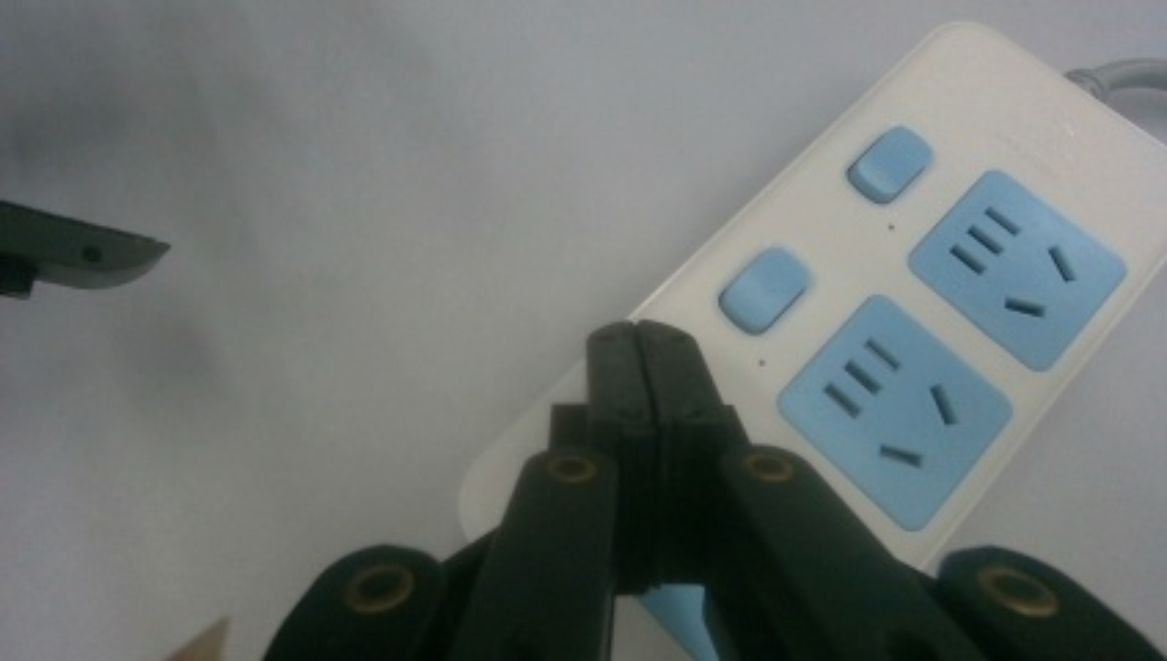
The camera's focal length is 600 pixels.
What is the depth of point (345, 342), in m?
0.144
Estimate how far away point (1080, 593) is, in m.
0.055
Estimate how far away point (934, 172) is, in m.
0.130
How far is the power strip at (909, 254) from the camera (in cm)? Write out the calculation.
Actual size ~ 6.8 cm
Edges: (796, 163), (1067, 381)
Apparent size = sqrt((1067 - 796)**2 + (381 - 163)**2) = 348 px
Distance from the camera = focal length * actual size / apparent size = 600 * 6.8 / 348 = 11.7 cm
